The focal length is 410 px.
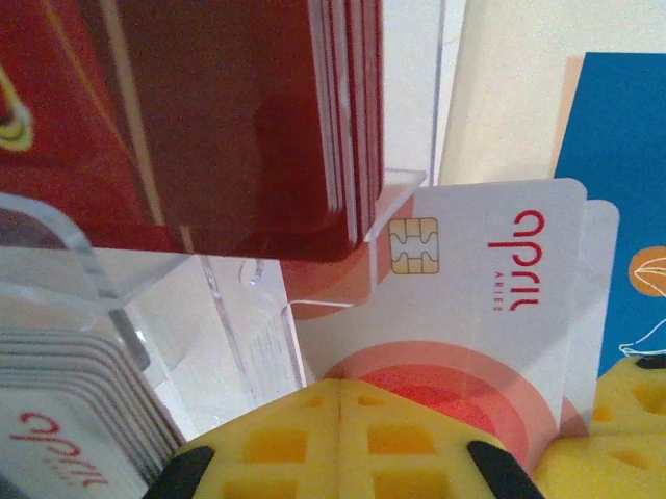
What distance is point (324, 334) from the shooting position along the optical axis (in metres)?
0.087

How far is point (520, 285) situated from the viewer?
0.080 metres

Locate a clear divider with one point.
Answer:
(260,343)

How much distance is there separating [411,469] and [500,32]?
0.531m

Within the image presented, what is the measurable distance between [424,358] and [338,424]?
27 millimetres

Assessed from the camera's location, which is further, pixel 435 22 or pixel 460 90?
pixel 460 90

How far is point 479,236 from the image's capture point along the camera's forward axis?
77 millimetres

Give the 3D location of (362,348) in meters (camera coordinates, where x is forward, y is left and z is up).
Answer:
(0.088, -0.006, -0.021)

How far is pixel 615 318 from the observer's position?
504 millimetres

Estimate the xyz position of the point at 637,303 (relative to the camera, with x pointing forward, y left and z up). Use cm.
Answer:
(48.8, -36.6, -6.5)

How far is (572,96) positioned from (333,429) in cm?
51.4

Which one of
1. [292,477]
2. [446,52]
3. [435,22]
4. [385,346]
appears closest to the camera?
[292,477]

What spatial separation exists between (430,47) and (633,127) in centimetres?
25.6

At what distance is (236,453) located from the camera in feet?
0.203

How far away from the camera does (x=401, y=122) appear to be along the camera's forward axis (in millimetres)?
347

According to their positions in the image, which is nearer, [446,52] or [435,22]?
[435,22]

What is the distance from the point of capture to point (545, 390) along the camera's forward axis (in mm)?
89

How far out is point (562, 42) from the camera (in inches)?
17.56
